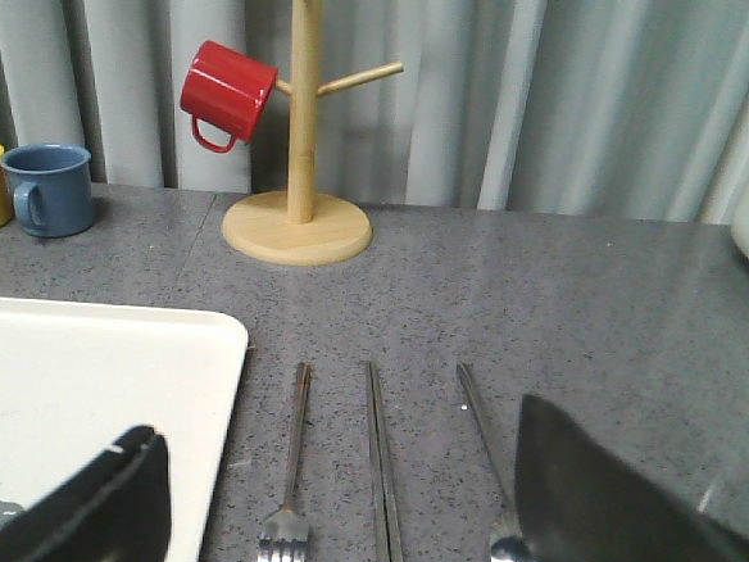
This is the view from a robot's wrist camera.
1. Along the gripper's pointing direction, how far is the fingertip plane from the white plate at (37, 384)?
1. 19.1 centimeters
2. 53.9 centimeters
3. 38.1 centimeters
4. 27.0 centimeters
4. 27.0 centimeters
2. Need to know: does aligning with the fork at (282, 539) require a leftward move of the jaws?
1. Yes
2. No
1. Yes
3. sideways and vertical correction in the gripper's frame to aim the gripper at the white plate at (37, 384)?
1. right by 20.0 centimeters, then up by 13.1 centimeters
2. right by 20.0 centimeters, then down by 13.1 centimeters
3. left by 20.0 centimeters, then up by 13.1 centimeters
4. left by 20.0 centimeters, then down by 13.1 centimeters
4. left by 20.0 centimeters, then down by 13.1 centimeters
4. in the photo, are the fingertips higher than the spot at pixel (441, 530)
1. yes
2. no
1. yes
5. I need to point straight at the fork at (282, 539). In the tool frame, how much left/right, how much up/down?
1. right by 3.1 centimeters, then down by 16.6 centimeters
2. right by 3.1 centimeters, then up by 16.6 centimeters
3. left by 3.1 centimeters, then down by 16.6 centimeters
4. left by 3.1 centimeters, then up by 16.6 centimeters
3. left by 3.1 centimeters, then down by 16.6 centimeters
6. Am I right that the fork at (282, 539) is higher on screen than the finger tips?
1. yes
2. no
2. no
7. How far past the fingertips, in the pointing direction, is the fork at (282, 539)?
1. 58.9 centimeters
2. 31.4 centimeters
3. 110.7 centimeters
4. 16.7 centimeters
4. 16.7 centimeters
